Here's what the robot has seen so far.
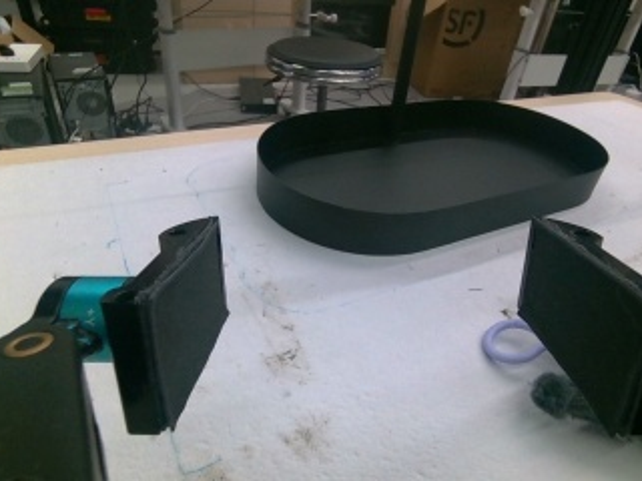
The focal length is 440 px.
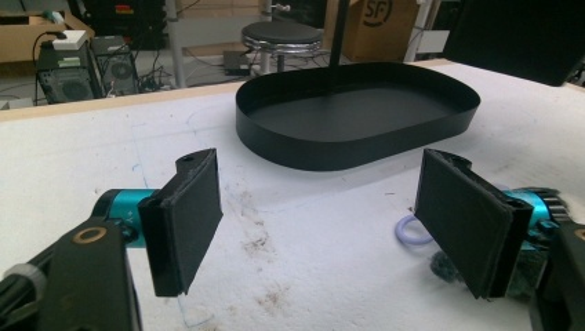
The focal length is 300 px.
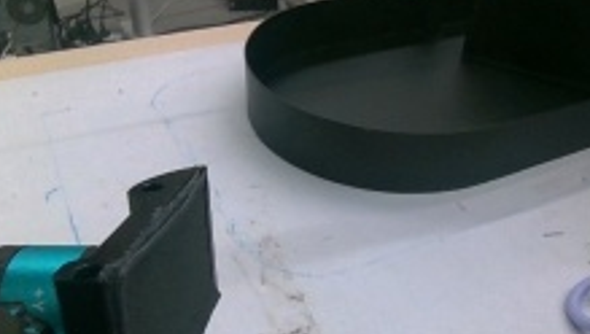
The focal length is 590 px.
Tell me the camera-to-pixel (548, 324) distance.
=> 19 centimetres
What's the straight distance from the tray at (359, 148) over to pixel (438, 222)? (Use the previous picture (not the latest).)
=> 16 centimetres
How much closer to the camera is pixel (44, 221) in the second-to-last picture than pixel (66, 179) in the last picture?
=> 7 centimetres
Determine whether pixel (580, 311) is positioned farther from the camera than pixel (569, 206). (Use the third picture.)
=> no
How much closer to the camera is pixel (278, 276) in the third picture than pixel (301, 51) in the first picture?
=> 89 centimetres
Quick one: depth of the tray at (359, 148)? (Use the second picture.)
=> 25 centimetres
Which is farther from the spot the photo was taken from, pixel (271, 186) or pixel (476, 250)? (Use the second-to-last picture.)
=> pixel (271, 186)
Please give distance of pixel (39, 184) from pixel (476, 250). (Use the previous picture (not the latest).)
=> 27 centimetres
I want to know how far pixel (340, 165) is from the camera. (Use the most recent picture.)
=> 25 centimetres
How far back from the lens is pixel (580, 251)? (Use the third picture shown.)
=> 21 centimetres
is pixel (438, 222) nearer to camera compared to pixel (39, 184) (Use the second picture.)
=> yes
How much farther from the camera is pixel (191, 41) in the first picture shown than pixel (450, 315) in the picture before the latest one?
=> 140 centimetres
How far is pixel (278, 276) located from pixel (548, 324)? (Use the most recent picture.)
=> 9 centimetres
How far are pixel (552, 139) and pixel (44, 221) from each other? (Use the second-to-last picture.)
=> 48 centimetres
